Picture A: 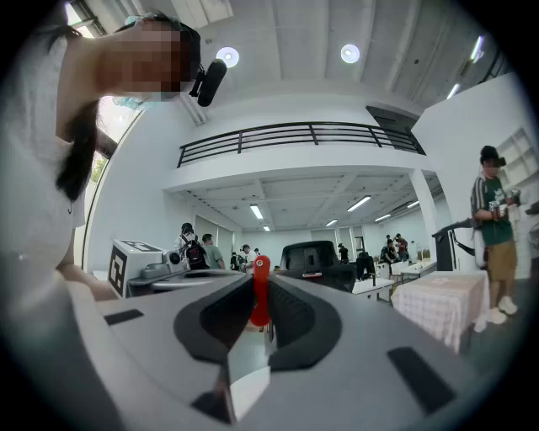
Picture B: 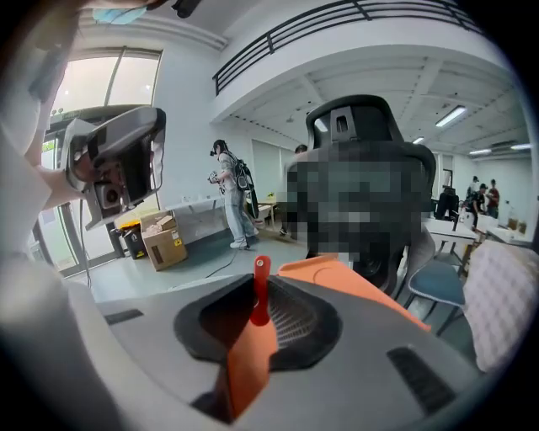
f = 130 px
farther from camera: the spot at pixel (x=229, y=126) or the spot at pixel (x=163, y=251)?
the spot at pixel (x=229, y=126)
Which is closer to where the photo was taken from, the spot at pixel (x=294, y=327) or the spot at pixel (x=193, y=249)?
The spot at pixel (x=294, y=327) is nearer the lens.
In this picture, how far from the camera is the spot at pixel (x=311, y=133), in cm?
Depth: 42 centimeters.
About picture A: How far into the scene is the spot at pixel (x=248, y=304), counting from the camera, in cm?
Maybe 9 centimeters.
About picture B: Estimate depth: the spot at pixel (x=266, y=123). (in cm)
It's 288 centimeters away.
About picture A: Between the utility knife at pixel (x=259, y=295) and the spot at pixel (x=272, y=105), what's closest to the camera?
The utility knife at pixel (x=259, y=295).
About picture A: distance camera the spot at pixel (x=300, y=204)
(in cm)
Around 368 centimeters.
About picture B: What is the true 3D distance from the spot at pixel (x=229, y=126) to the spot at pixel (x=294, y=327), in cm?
About 328 centimeters, straight-line.
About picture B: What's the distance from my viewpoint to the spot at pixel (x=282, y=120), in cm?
Its depth is about 272 centimeters.
